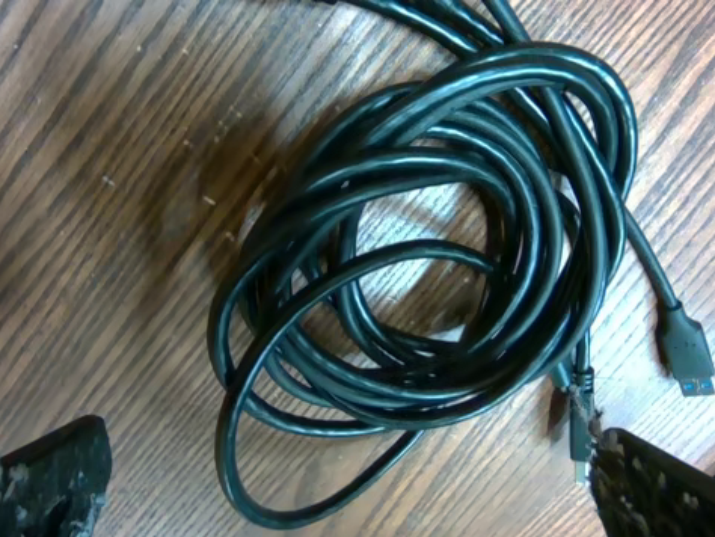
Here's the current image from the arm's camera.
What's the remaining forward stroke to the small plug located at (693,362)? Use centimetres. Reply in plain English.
8.2 cm forward.
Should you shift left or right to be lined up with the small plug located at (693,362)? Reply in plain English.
Right, I think.
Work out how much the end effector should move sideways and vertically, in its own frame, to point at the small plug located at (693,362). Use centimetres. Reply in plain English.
It's 12.9 cm right and 4.2 cm down.
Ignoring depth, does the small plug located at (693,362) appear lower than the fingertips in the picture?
No.
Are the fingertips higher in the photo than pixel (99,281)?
No.
